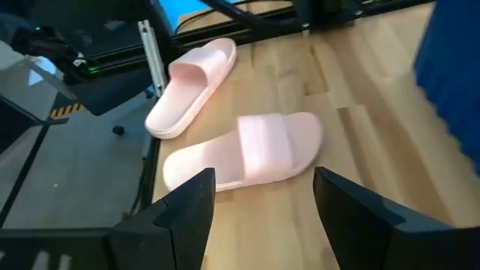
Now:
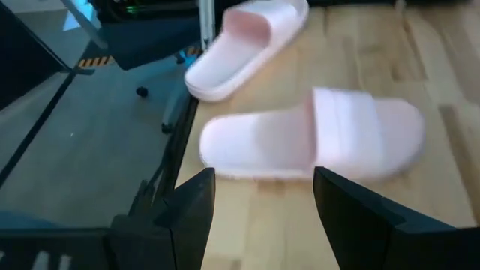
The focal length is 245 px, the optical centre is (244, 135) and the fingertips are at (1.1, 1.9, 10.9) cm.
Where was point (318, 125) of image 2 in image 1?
[242, 145]
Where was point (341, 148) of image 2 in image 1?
[260, 159]
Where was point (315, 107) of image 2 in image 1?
[239, 131]
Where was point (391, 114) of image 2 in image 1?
[297, 124]
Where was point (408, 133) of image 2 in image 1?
[311, 137]
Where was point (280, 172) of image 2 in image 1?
[226, 185]
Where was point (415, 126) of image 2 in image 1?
[316, 130]
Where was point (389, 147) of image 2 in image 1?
[298, 151]
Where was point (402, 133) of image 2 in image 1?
[307, 137]
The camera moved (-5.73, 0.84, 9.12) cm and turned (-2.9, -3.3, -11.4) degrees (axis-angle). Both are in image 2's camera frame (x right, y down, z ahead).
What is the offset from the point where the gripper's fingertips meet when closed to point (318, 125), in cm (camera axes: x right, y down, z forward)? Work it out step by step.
Same point in image 1: (242, 145)
Lens distortion: small
With the camera's turn undone = (242, 145) rotated by (2.9, 3.3, 11.4) degrees = (255, 133)
Disparity in x = 255 - 318 = -63 px
Pixels from centre = 255 - 244 = 11 px
Depth = (focal length · move right - pixels from centre · move ahead) / disparity = (245 · (-5.73) - 11 · 9.12) / (-63) = (-1403.85 - 100.32) / (-63) = -1504.17 / (-63) = 23.9 cm
Right of the camera = (x - centre x) · depth / focal length = (318 - 244) · 23.9 / 245 = 7.2 cm
Down from the camera = (y - centre y) · depth / focal length = (125 - 135) · 23.9 / 245 = -1.0 cm
Offset = (right, down, depth) - fingertips = (7.2, -1.0, 23.9) - (1.1, 1.9, 10.9) = (6.1, -2.9, 13.0) cm
Would the fingertips close on that exact spot? no
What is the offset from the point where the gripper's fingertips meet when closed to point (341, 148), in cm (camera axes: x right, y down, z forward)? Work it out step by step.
Same point in image 1: (260, 159)
Lens distortion: small
With the camera's turn undone = (260, 159) rotated by (2.9, 3.3, 11.4) degrees = (270, 151)
Disparity in x = 270 - 341 = -71 px
Pixels from centre = 270 - 244 = 26 px
Depth = (focal length · move right - pixels from centre · move ahead) / disparity = (245 · (-5.73) - 26 · 9.12) / (-71) = (-1403.85 - 237.12) / (-71) = -1640.97 / (-71) = 23.1 cm
Right of the camera = (x - centre x) · depth / focal length = (341 - 244) · 23.1 / 245 = 9.1 cm
Down from the camera = (y - centre y) · depth / focal length = (148 - 135) · 23.1 / 245 = 1.2 cm
Offset = (right, down, depth) - fingertips = (9.1, 1.2, 23.1) - (1.1, 1.9, 10.9) = (8.0, -0.7, 12.2) cm
Would the fingertips close on that exact spot? no
